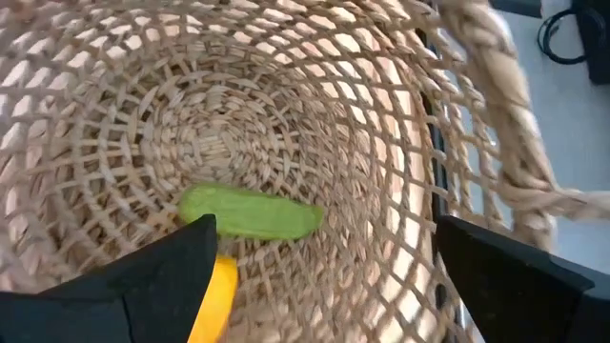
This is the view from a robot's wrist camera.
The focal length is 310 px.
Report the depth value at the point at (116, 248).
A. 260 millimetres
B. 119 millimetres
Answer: A. 260 millimetres
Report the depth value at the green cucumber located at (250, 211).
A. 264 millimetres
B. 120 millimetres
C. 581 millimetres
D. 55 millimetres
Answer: A. 264 millimetres
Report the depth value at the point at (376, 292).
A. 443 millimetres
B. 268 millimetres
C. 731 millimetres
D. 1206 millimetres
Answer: B. 268 millimetres
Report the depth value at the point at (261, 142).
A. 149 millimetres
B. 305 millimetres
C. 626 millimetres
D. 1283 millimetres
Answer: B. 305 millimetres
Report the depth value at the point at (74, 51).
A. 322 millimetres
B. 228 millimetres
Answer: B. 228 millimetres
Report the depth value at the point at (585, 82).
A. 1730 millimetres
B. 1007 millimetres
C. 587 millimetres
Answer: A. 1730 millimetres
